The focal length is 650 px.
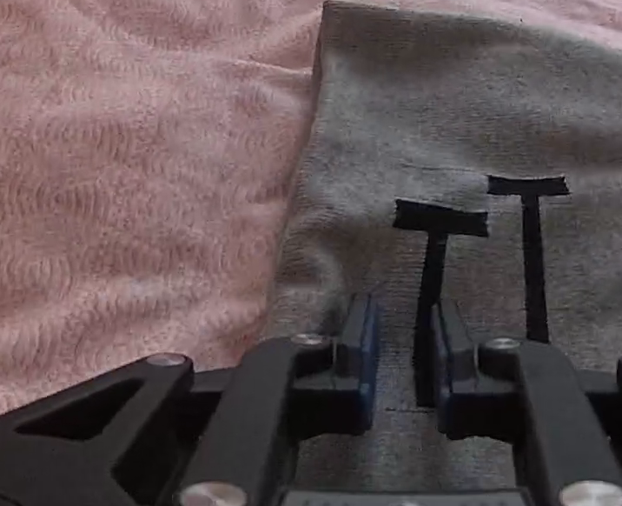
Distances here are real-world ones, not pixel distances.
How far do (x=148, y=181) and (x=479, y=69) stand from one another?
124mm

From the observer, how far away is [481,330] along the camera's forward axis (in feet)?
0.52

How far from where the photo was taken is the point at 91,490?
65 mm

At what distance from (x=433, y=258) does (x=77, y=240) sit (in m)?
0.11

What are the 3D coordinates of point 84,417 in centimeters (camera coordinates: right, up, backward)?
(-3.2, -2.4, -8.6)

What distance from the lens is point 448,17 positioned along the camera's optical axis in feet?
0.78

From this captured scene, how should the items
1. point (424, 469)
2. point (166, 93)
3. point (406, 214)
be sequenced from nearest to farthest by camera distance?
point (424, 469), point (406, 214), point (166, 93)

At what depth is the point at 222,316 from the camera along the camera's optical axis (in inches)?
7.22

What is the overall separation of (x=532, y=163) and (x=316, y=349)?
120 millimetres

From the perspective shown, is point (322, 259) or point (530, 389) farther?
point (322, 259)

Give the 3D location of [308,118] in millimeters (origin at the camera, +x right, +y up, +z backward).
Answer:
(-1, 51, -244)

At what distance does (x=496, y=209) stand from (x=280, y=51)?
14.3cm

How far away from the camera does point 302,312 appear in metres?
0.16

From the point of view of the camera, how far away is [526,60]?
8.79 inches

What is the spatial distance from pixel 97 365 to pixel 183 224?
0.06 metres

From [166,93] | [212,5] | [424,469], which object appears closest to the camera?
[424,469]

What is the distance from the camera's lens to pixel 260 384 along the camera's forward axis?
0.299 ft

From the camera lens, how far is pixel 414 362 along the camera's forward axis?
5.88 inches

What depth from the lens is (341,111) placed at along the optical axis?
0.21m

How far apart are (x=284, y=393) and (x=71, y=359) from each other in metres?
0.10

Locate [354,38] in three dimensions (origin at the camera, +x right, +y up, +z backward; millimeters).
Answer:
(16, 81, -235)

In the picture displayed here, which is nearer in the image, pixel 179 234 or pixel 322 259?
pixel 322 259

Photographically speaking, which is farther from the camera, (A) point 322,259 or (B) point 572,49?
(B) point 572,49
